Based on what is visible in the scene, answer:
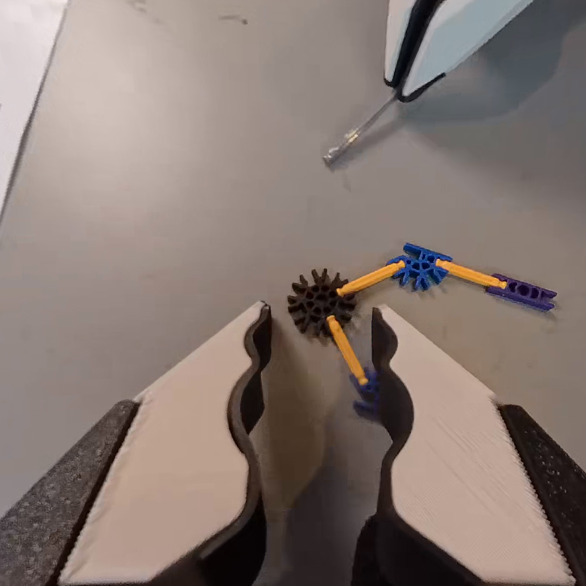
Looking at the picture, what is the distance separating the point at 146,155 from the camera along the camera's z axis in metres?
0.180

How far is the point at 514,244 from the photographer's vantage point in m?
0.164

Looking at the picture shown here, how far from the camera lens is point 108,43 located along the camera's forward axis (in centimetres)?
19.7

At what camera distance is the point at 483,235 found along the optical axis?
0.544 feet

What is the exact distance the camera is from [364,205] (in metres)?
0.171

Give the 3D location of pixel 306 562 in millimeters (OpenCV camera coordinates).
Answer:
(5, 83, 130)

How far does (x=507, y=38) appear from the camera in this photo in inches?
7.67

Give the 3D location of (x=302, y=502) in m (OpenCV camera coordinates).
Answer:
(0.004, 0.066, 0.136)

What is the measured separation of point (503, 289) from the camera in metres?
0.154

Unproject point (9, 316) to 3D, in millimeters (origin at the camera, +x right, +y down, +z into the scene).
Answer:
(-92, 9, 160)

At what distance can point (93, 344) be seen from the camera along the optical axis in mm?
156

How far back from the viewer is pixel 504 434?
0.081m
